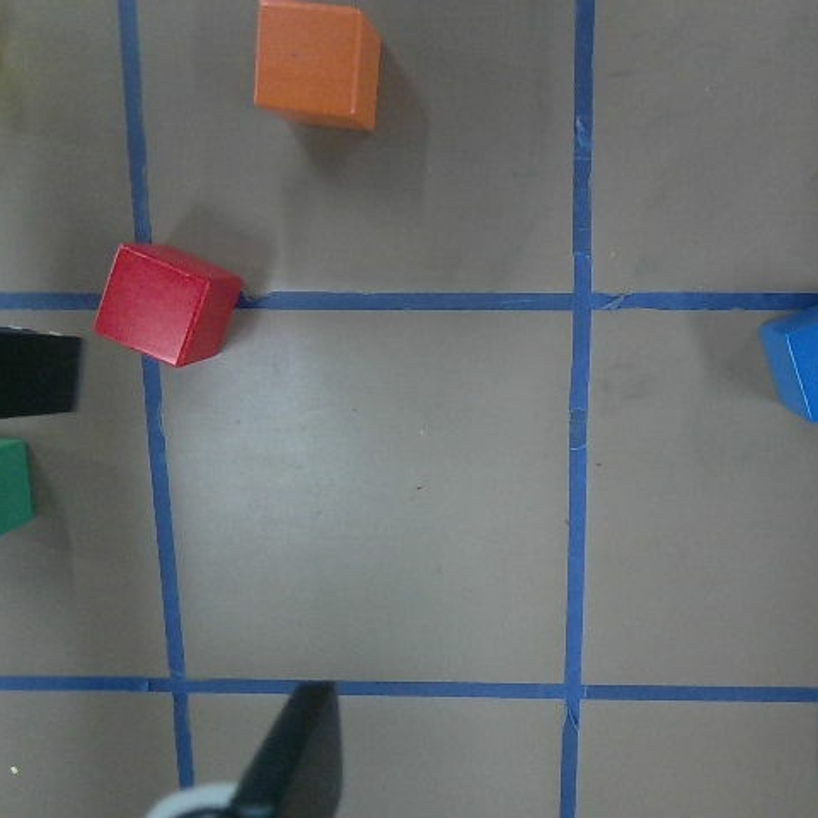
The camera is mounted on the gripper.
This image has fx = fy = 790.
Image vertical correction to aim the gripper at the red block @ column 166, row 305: up
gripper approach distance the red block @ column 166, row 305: 9.8 in
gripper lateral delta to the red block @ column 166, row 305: left: 7.5 in
